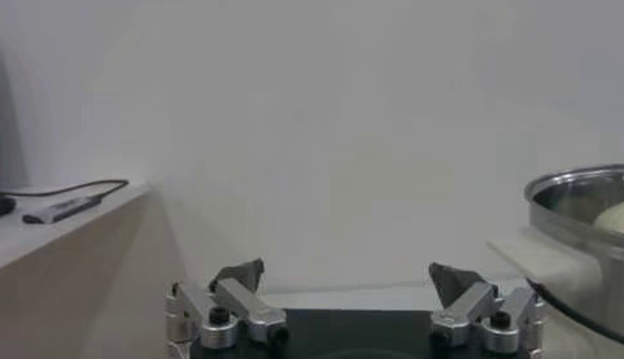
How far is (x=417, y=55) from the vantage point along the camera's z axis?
0.63 metres

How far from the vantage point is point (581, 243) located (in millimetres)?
284

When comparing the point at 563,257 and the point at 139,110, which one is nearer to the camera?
the point at 563,257

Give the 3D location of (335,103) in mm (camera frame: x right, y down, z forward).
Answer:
(36, -118, 656)

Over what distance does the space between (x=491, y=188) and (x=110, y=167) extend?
60.9cm

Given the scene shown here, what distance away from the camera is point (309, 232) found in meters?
0.70

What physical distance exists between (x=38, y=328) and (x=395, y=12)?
0.80 m

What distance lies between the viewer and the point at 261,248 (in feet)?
2.33

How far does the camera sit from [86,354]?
773 millimetres

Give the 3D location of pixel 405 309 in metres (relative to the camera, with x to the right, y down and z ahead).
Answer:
(0.139, 0.192, 0.633)

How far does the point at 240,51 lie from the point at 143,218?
0.32m

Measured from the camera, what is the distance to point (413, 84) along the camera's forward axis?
2.106ft

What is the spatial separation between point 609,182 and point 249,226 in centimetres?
49.9

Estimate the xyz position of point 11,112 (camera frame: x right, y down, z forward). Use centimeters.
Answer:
(-48.3, -10.8, 69.8)

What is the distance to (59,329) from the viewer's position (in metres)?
0.77

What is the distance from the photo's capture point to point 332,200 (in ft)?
2.25

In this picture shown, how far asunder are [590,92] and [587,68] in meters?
0.04

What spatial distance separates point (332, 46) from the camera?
0.64 meters

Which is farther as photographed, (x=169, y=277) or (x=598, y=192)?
(x=169, y=277)

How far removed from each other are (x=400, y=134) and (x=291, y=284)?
0.30m

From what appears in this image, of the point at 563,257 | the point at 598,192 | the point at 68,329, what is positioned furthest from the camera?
the point at 68,329

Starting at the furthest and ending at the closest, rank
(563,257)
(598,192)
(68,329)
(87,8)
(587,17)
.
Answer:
(68,329), (87,8), (587,17), (598,192), (563,257)

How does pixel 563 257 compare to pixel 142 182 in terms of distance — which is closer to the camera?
pixel 563 257
